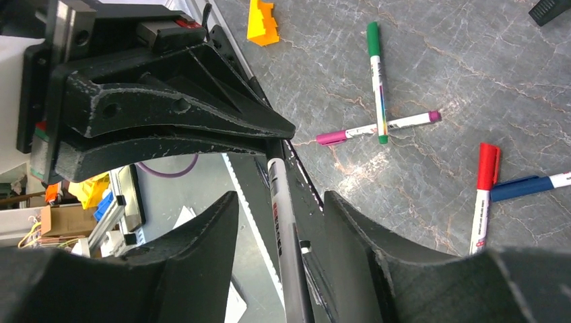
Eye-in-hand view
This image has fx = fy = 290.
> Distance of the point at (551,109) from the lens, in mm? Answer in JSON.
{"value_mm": 235}
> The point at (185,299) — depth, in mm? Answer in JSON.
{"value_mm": 66}
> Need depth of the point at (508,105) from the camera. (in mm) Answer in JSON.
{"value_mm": 252}
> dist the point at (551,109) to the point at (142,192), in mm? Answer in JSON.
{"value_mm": 736}
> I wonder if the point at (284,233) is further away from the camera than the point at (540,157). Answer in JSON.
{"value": false}
